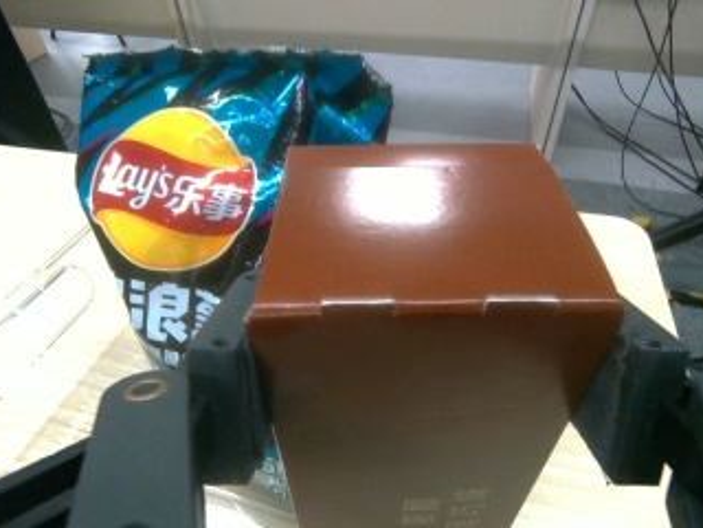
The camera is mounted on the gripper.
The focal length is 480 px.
**Can you tell me which is farther away, the spot at x=455, y=69 or the spot at x=34, y=282? Tell me briefly.**
Looks like the spot at x=455, y=69.

**Is it the spot at x=293, y=179 or the spot at x=493, y=298 that's farther from the camera? Answer in a sentence.**
The spot at x=293, y=179 is deeper.

**Is the spot at x=207, y=60 set back farther from the camera than the spot at x=431, y=36?**
no

**The spot at x=34, y=282 to the spot at x=455, y=69, how far? Tell me briefly.**
Best guess: 220.9 cm.

**distance camera the spot at x=471, y=302
Answer in a sentence.**
The spot at x=471, y=302 sits about 6.1 cm away.

**Now find how far the spot at x=493, y=298 is from the spot at x=431, y=36. Answer in a sentence.**
They're about 154.1 cm apart.

